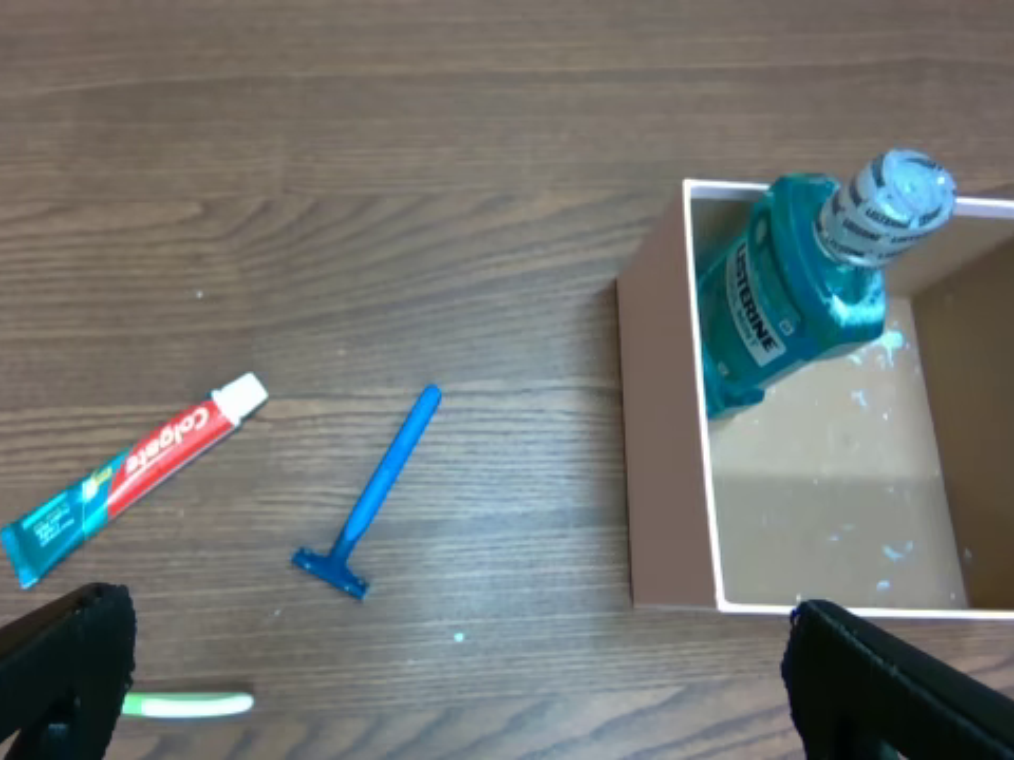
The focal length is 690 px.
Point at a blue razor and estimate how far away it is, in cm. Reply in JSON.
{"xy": [330, 568], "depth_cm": 34.0}
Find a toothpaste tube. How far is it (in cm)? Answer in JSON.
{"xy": [66, 520], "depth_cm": 33.5}
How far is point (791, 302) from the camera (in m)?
0.27
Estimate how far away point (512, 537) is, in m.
0.36
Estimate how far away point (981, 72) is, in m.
0.47
